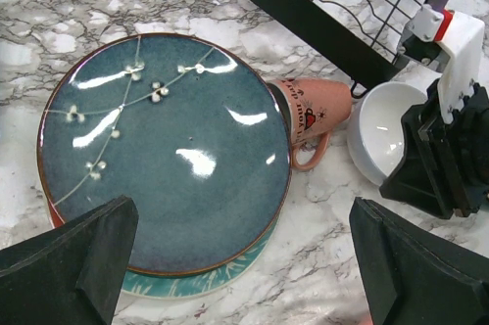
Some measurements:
Say someone nudges the teal plate at pixel (137, 284) straight away from the middle of the picture. Would it slide right or left?
[A] right
[B] left
B
Suppose the image is mirrored so that its left and right trade places. Is the white bowl at pixel (375, 130) then on the left or right side?
[A] left
[B] right
A
Could the gripper sweep through the whole left half of the photo and hit the white bowl at pixel (375, 130)?
[A] no
[B] yes
A
Which edge of the photo, left or right, is the teal plate at pixel (137, 284) nearer to?
[A] left
[B] right
A
